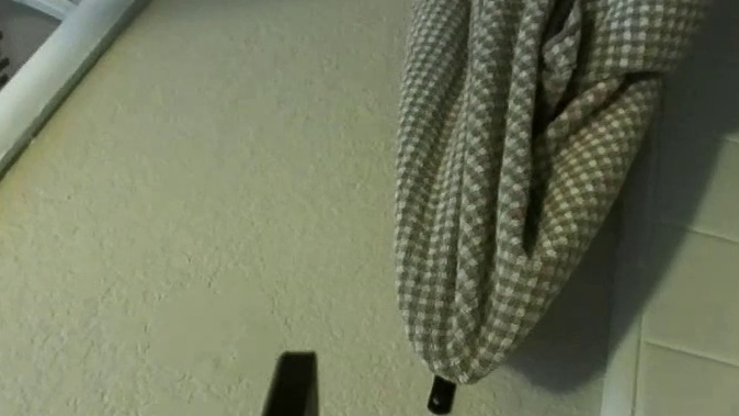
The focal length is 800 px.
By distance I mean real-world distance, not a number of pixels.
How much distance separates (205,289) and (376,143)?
7.39 inches

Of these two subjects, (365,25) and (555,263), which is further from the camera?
(365,25)

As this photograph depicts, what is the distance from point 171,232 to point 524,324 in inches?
10.82

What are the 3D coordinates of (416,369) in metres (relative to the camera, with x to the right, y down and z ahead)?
(0.029, 0.102, 0.501)

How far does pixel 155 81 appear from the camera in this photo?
2.190 feet

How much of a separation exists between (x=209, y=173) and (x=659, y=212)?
330 mm

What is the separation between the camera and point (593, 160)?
1.489ft

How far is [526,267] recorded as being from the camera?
398 millimetres

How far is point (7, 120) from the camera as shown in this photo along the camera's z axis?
613 mm

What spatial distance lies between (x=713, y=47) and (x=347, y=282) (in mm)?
415

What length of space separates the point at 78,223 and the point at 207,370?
0.15 metres

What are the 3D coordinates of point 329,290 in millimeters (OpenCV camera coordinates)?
(-27, 56, 537)

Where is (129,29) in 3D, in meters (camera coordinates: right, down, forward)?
(-0.205, -0.152, 0.711)

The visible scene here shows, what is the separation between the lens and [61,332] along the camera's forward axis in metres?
0.50

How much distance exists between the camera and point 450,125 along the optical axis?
50.4 cm

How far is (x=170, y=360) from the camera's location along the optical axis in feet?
1.62

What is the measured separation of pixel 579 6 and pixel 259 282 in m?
0.27

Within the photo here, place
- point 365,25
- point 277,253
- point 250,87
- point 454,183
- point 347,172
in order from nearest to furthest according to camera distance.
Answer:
point 454,183 < point 277,253 < point 347,172 < point 250,87 < point 365,25

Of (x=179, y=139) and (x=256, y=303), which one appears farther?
(x=179, y=139)

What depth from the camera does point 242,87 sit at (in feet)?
2.20

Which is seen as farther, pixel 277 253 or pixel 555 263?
pixel 277 253

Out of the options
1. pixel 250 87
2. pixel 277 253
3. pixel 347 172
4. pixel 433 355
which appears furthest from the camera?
pixel 250 87

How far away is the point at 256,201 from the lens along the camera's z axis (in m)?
0.59
